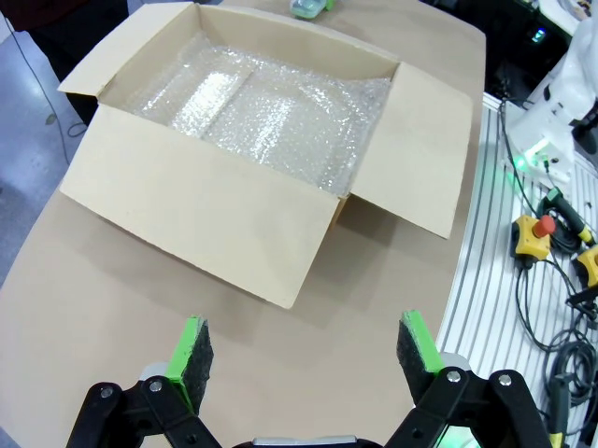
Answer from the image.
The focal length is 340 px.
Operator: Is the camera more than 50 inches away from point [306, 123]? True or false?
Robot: False.
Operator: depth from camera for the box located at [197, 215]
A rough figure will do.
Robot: Approximately 14 inches.
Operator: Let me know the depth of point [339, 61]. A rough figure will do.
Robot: Approximately 19 inches.
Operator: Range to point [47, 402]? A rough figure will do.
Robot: Approximately 12 inches.
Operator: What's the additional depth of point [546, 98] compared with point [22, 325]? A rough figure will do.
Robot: Approximately 10 inches.
